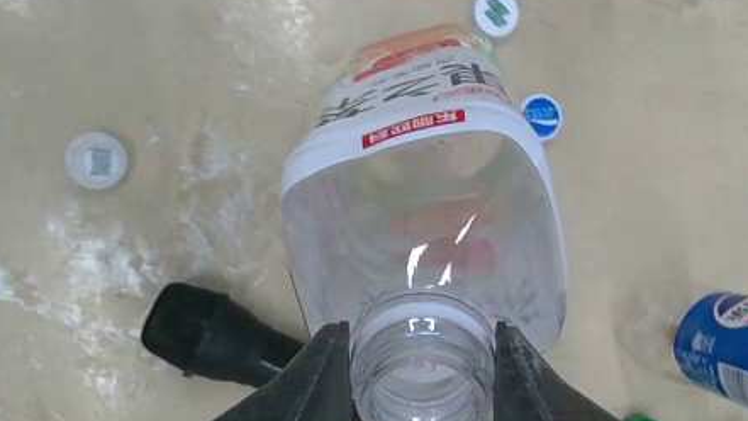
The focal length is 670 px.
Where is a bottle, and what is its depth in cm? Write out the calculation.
Position in the image: (423, 221)
Endpoints: (293, 281), (554, 206)
Apparent size = √((554 - 293)² + (281 - 206)²) = 272 px
Real size ≈ 7.1 cm
Distance from the camera = focal length × real size / apparent size = 670 × 7.1 / 272 = 17.5 cm
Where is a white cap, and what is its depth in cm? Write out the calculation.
Position in the image: (95, 158)
Endpoints: (65, 161), (128, 161)
Apparent size = 128 - 65 = 63 px
Real size ≈ 3.4 cm
Distance from the camera = focal length × real size / apparent size = 670 × 3.4 / 63 = 36.2 cm
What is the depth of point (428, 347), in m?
0.141
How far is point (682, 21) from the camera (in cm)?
45.1
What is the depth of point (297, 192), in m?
0.172
